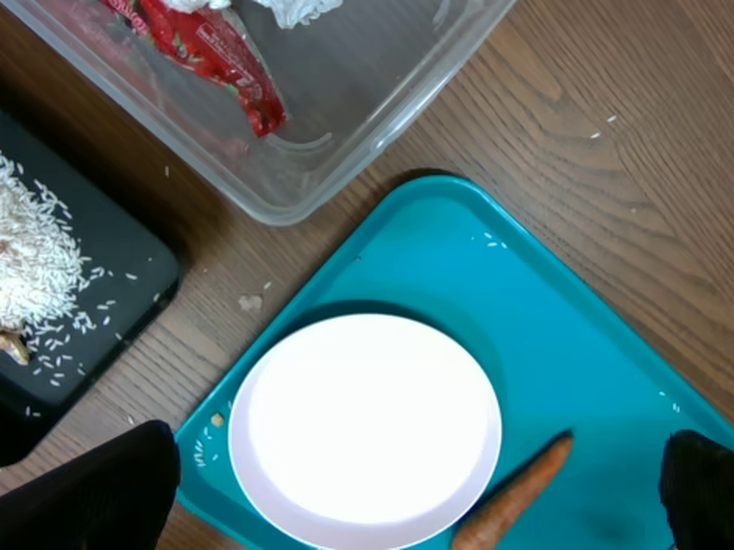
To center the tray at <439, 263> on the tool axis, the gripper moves 0.5 inches right and 2.9 inches down.
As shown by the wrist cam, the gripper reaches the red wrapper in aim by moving up.
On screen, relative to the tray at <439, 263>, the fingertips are lower.
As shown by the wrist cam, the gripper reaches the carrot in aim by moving down.
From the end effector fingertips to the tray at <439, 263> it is 9.9 inches.
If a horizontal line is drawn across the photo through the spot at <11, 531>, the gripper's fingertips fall above it.
